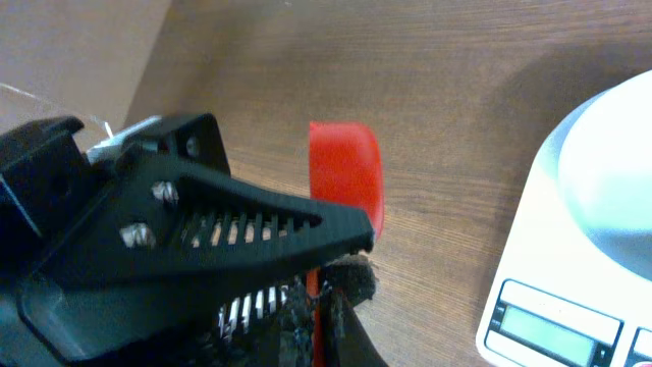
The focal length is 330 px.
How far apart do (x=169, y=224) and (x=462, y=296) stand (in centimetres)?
25.1

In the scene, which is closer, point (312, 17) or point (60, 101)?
point (312, 17)

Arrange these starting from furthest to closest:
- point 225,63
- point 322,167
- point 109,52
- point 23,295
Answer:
point 109,52 → point 225,63 → point 322,167 → point 23,295

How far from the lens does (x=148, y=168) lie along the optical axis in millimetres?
107

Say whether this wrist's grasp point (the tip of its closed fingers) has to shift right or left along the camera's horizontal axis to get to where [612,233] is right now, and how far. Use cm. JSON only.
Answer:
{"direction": "right", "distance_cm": 17.7}

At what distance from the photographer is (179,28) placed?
2.250 ft

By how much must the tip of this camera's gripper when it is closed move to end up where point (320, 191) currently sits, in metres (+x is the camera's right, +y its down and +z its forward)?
(-0.001, -0.032, 0.021)

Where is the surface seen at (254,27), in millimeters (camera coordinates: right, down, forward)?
(-113, -255, 539)

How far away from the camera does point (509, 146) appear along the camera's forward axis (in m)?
0.283

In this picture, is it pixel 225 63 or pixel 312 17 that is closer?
pixel 312 17

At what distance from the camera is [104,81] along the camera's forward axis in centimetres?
67.1

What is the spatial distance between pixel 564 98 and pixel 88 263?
1.086ft

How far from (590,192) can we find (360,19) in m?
0.321

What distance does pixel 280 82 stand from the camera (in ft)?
1.531

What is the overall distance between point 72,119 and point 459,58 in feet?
1.080

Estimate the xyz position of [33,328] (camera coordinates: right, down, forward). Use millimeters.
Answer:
(-57, 28, 64)

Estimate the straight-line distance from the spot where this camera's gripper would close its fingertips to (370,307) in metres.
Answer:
0.239

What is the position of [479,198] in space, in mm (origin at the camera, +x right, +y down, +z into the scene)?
(135, 13, 286)

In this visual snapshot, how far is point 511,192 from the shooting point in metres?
0.273

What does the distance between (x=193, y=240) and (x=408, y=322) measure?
0.245m

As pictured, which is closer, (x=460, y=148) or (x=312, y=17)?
(x=460, y=148)

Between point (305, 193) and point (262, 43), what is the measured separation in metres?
0.271

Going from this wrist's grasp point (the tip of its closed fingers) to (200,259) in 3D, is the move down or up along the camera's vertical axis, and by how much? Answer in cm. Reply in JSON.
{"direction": "up", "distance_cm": 1.7}

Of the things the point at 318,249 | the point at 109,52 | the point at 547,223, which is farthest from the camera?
the point at 109,52

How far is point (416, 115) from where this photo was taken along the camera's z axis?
33.9 cm

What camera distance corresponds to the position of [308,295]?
0.088m

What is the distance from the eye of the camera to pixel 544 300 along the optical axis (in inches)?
8.92
